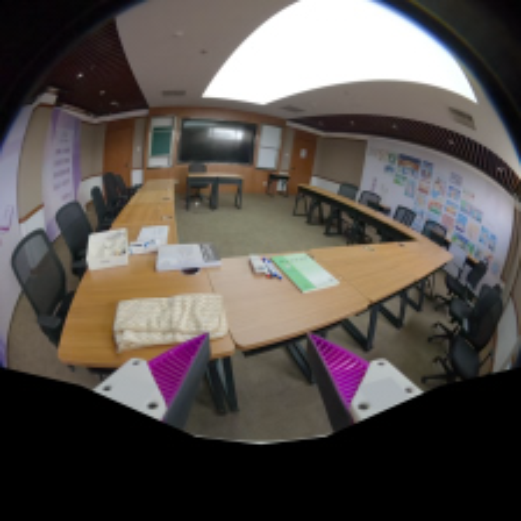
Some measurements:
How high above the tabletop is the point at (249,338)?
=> It's 0.0 cm up.
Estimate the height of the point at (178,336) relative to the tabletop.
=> Its height is 1.9 cm.
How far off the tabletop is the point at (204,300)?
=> Its height is 3.4 cm.
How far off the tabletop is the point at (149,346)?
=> Its height is 0.0 cm.
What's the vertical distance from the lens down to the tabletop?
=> The camera is at 46.5 cm.
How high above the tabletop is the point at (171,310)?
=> It's 2.8 cm up.
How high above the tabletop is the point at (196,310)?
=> Its height is 2.8 cm.
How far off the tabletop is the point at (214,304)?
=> It's 3.0 cm up.
